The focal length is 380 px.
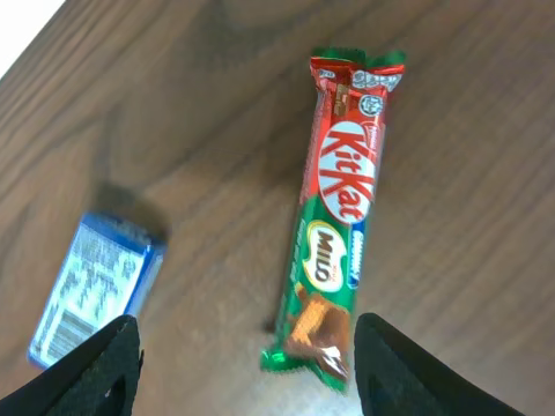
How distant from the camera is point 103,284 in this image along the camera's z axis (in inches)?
6.32

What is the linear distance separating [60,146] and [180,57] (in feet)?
0.261

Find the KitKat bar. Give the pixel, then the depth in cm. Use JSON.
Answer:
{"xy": [335, 220], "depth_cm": 15.3}

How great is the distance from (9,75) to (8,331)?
141 millimetres

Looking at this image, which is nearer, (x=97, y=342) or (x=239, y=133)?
(x=97, y=342)

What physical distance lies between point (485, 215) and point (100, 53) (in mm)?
199

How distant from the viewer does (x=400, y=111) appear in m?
0.169

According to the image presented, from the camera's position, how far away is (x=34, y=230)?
7.47 inches

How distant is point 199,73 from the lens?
18.0 centimetres

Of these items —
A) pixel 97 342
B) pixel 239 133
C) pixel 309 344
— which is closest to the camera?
pixel 97 342

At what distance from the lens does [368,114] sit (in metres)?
0.153

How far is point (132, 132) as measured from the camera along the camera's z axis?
7.25 inches

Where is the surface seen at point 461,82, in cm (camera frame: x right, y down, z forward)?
(7.8, -5.3, 16.6)

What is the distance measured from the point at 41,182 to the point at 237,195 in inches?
4.30

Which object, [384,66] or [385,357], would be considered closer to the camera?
[385,357]

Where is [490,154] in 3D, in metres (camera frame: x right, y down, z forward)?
(0.088, -0.022, 0.164)

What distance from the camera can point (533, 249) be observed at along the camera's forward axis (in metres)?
0.161

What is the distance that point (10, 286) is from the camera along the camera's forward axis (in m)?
0.191
